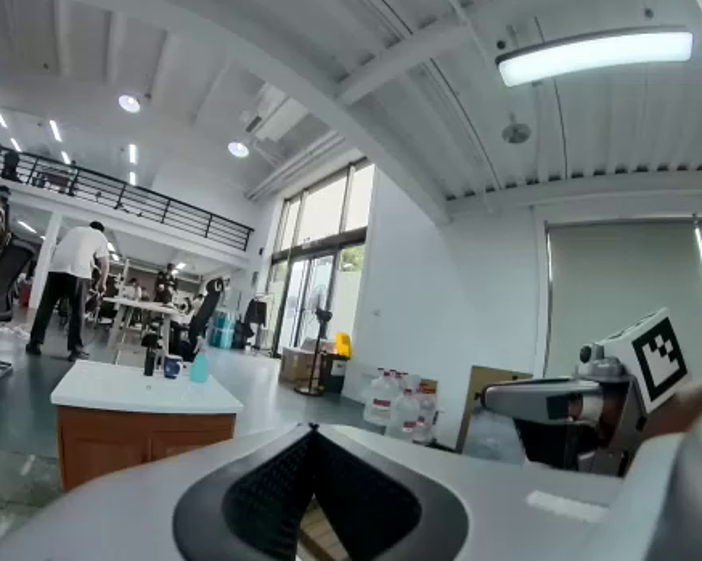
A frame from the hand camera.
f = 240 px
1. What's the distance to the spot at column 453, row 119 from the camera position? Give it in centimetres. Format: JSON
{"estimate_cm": 182.1}
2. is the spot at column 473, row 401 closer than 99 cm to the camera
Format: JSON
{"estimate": false}
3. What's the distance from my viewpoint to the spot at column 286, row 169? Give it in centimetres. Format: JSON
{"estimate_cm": 560.6}
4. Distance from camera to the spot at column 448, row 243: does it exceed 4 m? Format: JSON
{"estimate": false}
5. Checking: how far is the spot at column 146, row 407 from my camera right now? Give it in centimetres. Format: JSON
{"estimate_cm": 46.5}
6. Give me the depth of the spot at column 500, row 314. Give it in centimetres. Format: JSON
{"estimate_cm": 232.8}
